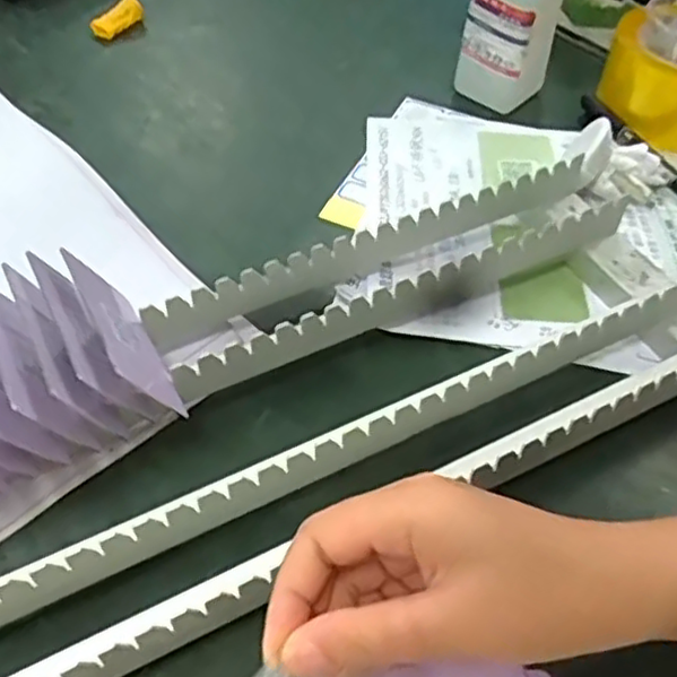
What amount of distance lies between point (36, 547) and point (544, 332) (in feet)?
0.951

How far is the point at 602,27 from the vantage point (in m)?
0.609

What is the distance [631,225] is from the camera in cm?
49.3

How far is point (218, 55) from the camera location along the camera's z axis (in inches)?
23.88

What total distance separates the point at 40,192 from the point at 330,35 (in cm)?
28.6

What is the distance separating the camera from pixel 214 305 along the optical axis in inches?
15.63

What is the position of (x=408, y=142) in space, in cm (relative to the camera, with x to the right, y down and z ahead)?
(4.9, -13.7, 53.9)

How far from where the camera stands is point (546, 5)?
52.3 cm

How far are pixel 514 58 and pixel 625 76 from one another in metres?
0.081

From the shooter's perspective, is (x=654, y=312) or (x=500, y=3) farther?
(x=500, y=3)

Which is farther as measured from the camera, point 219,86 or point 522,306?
point 219,86

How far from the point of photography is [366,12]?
0.639 metres

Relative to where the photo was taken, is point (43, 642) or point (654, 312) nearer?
point (43, 642)

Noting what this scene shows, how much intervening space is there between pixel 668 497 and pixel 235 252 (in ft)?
0.916

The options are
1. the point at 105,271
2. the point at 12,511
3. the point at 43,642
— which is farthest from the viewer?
the point at 105,271

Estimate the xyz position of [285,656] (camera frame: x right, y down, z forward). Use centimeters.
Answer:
(-1.8, 10.7, 25.1)

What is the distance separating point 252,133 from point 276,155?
2.6 cm

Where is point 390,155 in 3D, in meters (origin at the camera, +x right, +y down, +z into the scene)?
(0.036, -0.127, 0.530)

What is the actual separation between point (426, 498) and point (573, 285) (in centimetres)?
26.3

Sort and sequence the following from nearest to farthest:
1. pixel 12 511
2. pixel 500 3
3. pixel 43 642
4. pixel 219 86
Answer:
pixel 43 642, pixel 12 511, pixel 500 3, pixel 219 86

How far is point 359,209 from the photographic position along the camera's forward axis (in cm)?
50.1

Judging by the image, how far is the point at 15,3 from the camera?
2.148 ft

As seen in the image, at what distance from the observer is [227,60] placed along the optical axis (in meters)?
0.602
